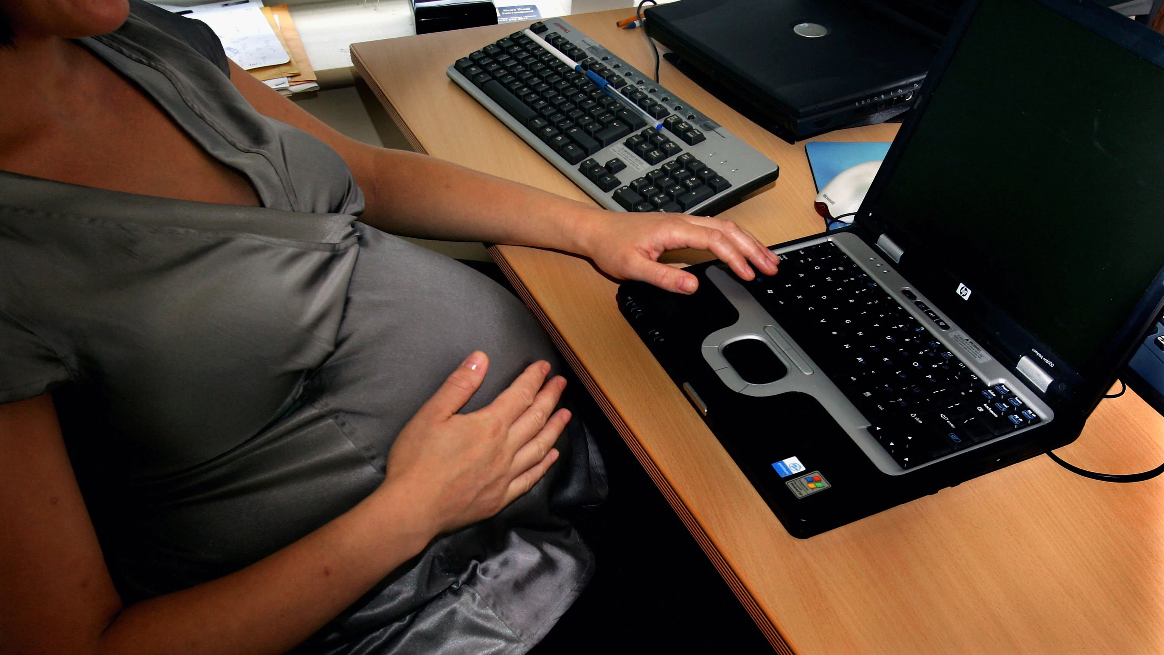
Could you estimate how far the blue mouse pad is from the camera?
107.7 centimetres.
Which object, point <745, 21> or the black computer keyboard at <610, 123>, has more distance to the camera?
Point <745, 21>.
I want the one farther from the camera, point <921, 36> or point <768, 409>.
Point <921, 36>.
